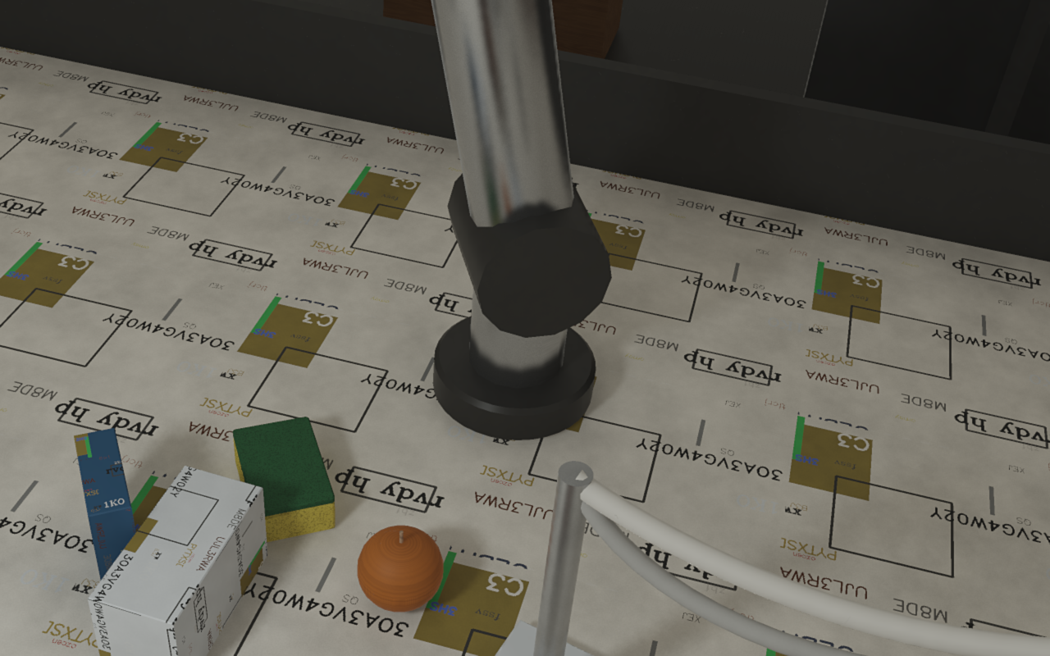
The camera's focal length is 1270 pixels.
closer: the sponge near <286, 476> or the spot at <690, 385>: The sponge near <286, 476>
camera-to-box near <182, 569> distance: 81 cm
measured distance the box near <182, 569> to the spot at <445, 335>: 33 cm
distance between the spot at <462, 291> and the sponge near <286, 476>: 31 cm
measured distance the spot at <230, 558> to the spot at <406, 588>: 12 cm
camera range to the spot at <230, 558>: 84 cm
